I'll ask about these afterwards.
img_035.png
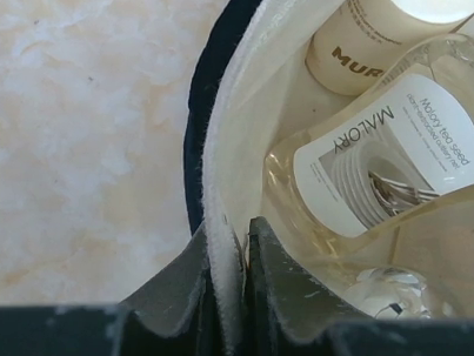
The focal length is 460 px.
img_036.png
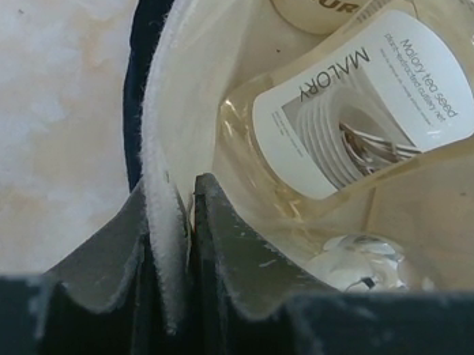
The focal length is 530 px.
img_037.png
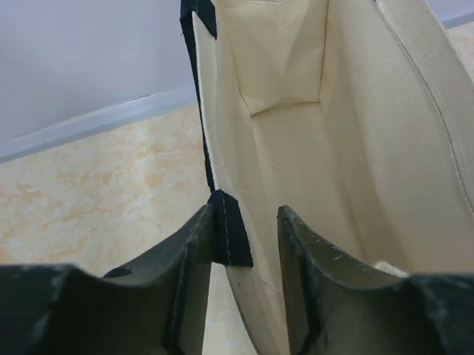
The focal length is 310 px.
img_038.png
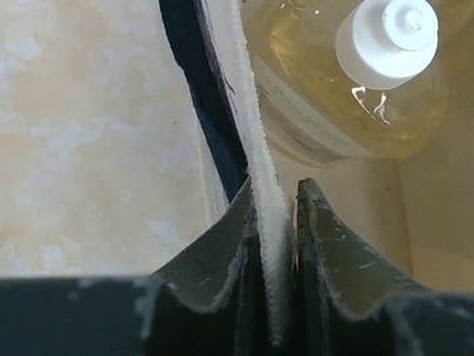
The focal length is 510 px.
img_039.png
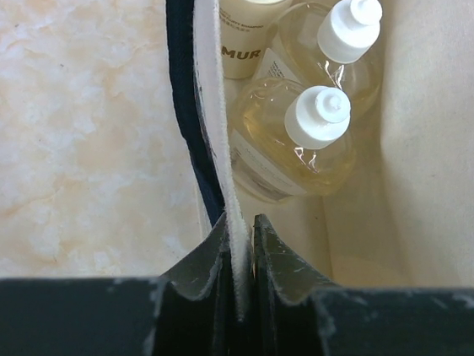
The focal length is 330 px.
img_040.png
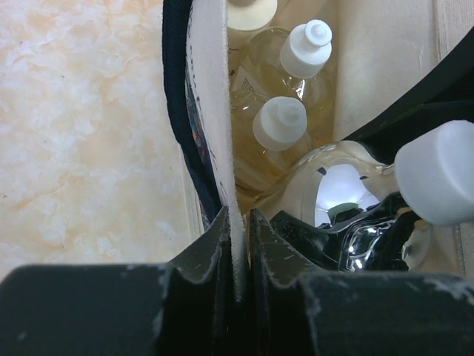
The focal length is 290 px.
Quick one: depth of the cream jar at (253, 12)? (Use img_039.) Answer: About 0.235 metres
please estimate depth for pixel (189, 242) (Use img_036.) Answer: About 0.113 metres
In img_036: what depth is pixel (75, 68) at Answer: About 0.323 metres
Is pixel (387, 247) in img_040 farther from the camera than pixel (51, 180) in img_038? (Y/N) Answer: N
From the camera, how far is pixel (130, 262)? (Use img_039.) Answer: About 0.311 metres
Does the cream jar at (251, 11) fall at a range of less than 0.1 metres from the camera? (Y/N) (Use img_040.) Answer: N
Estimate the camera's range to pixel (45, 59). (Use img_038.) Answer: About 0.325 metres
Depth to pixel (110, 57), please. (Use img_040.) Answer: About 0.342 metres
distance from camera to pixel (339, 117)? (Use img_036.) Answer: About 0.260 metres
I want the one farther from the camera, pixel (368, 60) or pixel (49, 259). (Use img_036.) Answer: Pixel (49, 259)
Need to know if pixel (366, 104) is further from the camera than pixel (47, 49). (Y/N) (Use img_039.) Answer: N
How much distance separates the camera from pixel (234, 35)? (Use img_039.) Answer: About 0.258 metres
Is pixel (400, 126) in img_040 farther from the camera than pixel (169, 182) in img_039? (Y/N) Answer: N
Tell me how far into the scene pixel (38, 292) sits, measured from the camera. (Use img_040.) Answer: About 0.033 metres
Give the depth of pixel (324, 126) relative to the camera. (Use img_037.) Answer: About 0.453 metres
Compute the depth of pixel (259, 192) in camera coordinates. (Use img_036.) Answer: About 0.323 metres
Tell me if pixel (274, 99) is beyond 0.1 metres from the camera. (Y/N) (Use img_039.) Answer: Y
